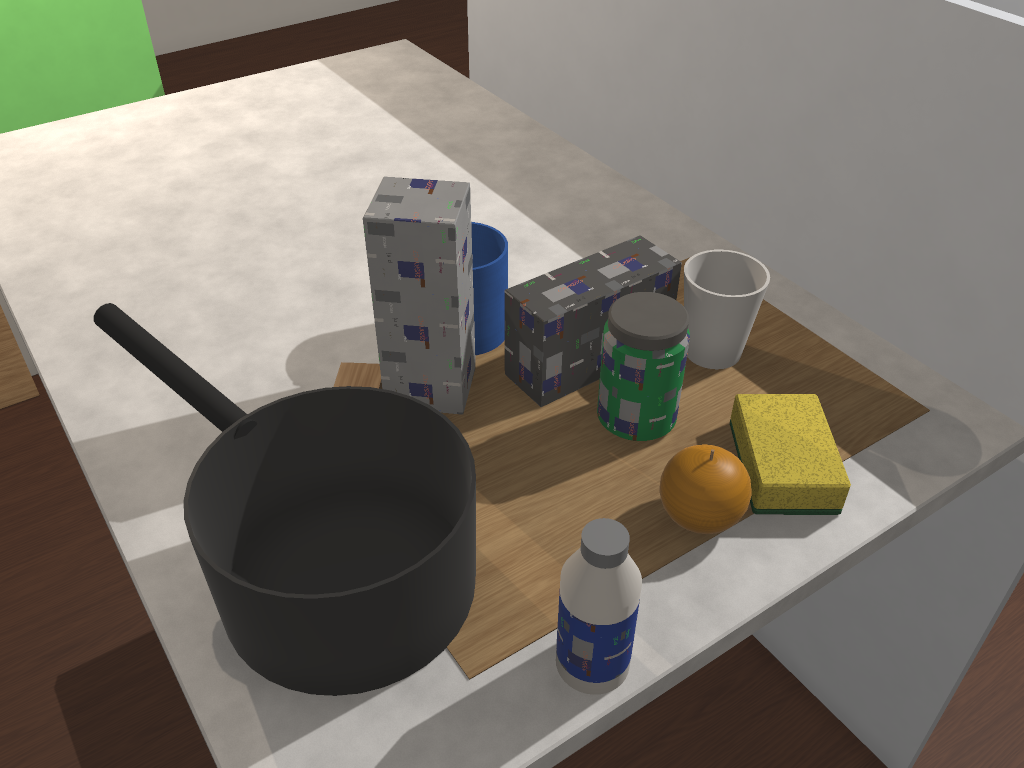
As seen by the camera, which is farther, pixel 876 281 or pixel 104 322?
pixel 876 281

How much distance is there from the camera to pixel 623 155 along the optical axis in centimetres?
142.6

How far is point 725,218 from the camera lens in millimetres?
1288

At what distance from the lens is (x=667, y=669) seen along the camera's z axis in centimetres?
66.7

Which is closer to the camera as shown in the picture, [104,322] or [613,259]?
[104,322]

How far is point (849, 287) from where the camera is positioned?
1.148 meters

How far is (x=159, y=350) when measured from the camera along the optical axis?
0.729m

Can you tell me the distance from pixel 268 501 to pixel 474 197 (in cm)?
56.1

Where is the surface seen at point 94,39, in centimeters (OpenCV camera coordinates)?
(-76.2, -62.9, 170.2)

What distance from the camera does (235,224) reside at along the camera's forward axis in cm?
112.9

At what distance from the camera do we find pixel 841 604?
1384 millimetres

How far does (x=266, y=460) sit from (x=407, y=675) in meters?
0.201

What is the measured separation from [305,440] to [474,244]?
30.4 cm

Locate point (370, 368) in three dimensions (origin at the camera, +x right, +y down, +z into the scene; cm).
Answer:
(-13.4, -1.5, 88.5)

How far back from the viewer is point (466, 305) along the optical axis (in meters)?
0.829

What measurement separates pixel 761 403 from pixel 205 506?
0.474 meters

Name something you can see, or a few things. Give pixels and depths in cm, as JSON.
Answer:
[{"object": "sponge", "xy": [788, 455], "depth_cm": 77.8}, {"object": "pot", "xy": [326, 526], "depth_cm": 76.0}]
